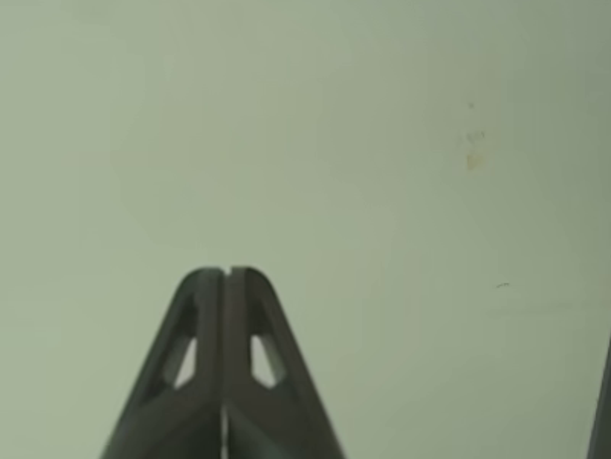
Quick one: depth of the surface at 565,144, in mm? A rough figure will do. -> 659
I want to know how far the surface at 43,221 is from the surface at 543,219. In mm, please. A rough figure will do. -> 437
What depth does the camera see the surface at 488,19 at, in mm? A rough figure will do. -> 602
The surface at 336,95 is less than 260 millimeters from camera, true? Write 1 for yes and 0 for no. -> 0
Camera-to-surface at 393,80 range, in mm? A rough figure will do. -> 606
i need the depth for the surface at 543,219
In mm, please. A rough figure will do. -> 683
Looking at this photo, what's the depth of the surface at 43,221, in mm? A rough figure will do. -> 592
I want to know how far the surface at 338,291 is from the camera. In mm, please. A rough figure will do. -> 670
